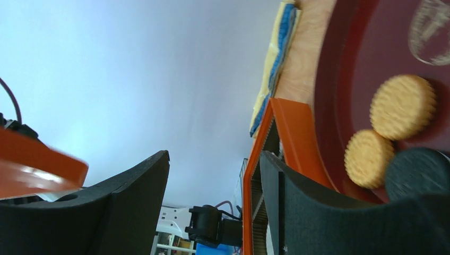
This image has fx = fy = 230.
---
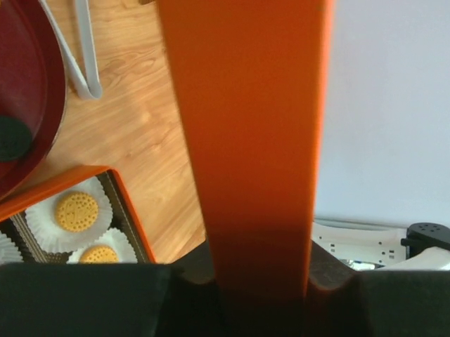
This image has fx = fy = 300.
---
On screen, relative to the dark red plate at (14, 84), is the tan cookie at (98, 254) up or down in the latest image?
Down
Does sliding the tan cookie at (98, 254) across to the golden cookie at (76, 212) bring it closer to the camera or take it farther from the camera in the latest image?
Farther
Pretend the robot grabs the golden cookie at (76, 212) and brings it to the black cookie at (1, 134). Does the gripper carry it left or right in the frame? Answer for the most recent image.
Left
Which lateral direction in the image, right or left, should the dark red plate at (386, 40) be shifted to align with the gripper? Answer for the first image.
Left
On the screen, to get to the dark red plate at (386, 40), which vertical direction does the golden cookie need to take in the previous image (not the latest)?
Up
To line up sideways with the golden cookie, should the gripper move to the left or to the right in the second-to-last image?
Right
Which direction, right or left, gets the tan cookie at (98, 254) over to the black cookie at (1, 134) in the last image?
Left
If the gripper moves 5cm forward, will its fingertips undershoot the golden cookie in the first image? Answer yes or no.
No
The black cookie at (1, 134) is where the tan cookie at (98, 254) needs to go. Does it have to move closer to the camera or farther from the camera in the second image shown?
Farther
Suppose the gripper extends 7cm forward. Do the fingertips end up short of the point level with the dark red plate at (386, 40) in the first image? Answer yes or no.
Yes
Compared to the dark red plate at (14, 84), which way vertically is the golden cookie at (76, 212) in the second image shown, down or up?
Down
